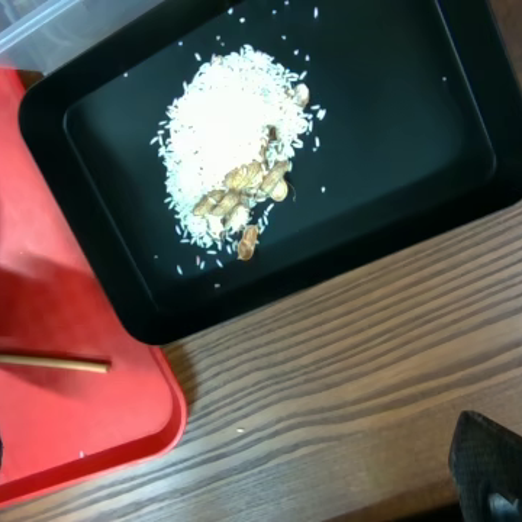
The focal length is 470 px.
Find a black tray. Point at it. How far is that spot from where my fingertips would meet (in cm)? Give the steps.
Where the fingertips would meet: at (223, 433), depth ≈ 9.5 cm
Black tray: at (427, 158), depth ≈ 29.1 cm
Ahead = object depth - fingertip depth = 29.1 - 9.5 = 19.6 cm
Right of the fingertips ≈ 12.6 cm
Down from the fingertips ≈ -9.8 cm
Straight-line distance = √(ahead² + right² + down²) = √(19.6² + 12.6² + (-9.8)²) = 25.3 cm
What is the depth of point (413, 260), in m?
0.309
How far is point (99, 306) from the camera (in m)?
0.360
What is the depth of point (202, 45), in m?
0.299
